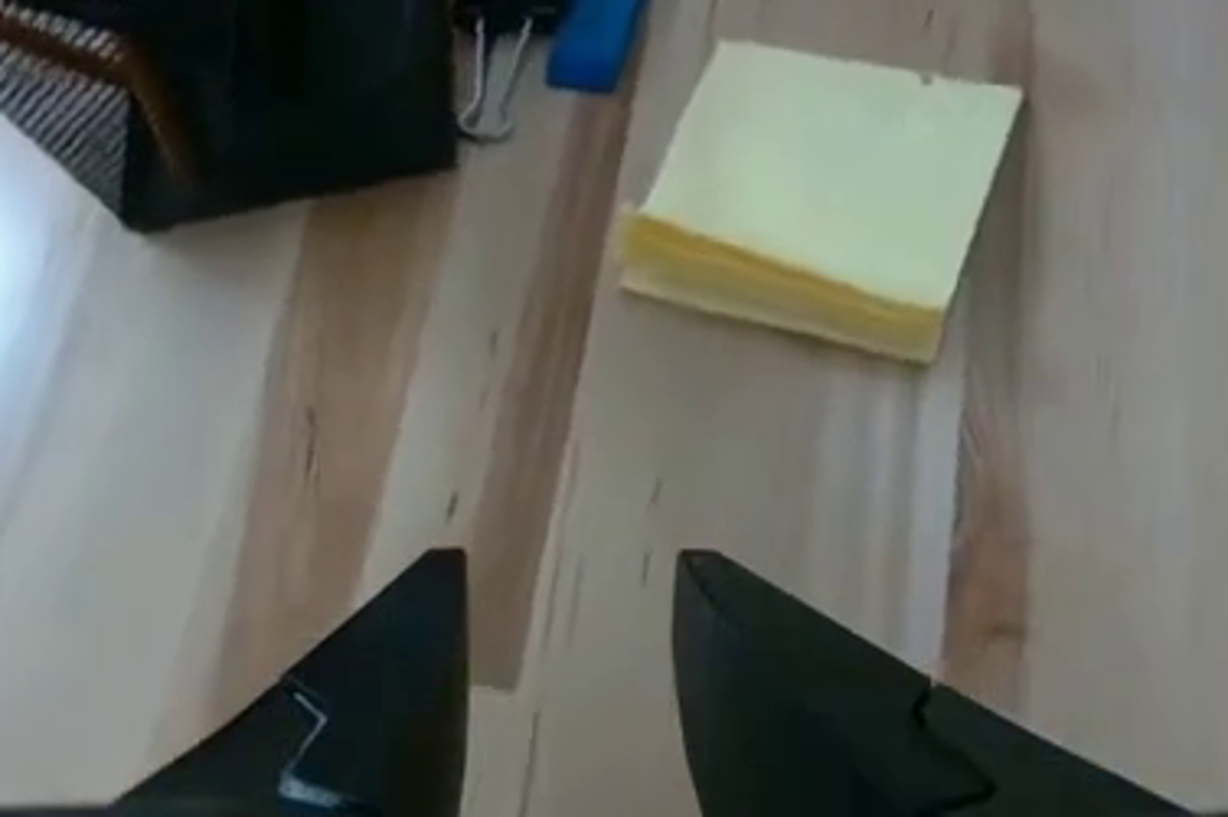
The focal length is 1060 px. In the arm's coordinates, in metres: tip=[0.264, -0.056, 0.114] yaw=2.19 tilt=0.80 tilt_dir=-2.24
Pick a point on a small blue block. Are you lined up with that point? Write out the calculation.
Small blue block: pixel (599, 31)
Spot straight below the gripper: (713, 749)
Gap right in the image ≈ -0.015 m
Gap up in the image ≈ 0.190 m
Image right, in the arm's axes = (cos(yaw), sin(yaw)) = (cos(2.19), sin(2.19)) = (-0.580, 0.814)
Image up, in the arm's axes = (-sin(yaw), cos(yaw)) = (-0.814, -0.580)
Move = gap right × image right + gap up × image up = -0.015 × (-0.580, 0.814) + 0.190 × (-0.814, -0.580) = (-0.146, -0.122) m
Target = tip + move = (0.264, -0.056) + (-0.146, -0.122) = (0.118, -0.178) m
Distance to move = √((-0.146)² + (-0.122)²) = 0.190 m
Lined up (within 0.02 m)? 0.190 ≥ 0.02, so no
